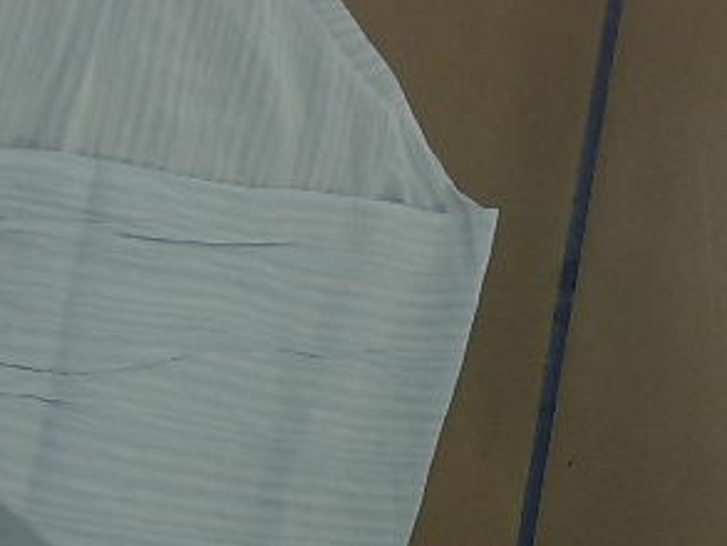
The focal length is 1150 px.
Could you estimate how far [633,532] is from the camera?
0.519m

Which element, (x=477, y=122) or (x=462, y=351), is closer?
(x=462, y=351)

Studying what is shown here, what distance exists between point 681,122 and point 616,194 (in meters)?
0.063

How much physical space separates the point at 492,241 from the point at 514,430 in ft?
0.244

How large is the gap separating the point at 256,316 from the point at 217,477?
0.170 feet

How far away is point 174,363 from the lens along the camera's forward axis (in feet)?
1.105

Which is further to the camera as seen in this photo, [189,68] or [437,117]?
[437,117]

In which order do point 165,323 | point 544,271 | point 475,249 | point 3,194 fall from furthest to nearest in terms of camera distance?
point 544,271 > point 475,249 > point 165,323 > point 3,194

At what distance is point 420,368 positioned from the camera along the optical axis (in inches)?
15.85

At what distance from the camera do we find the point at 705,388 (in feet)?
1.851

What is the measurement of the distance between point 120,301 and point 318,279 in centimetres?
7.8

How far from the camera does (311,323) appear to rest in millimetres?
376

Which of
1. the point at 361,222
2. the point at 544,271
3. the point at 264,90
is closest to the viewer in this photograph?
the point at 264,90

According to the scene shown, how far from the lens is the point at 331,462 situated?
0.374 m

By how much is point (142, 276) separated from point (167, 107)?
5.1 cm

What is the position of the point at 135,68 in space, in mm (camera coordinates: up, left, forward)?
(59, 66, 333)

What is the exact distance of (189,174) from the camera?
34.6 cm

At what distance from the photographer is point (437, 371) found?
0.407 meters

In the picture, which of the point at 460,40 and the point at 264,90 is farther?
the point at 460,40

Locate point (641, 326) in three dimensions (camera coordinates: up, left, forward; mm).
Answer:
(-24, -120, 525)

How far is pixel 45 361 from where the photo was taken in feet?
1.001

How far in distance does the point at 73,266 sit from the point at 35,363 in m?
0.029

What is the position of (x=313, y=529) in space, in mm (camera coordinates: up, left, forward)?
(-82, 16, 366)
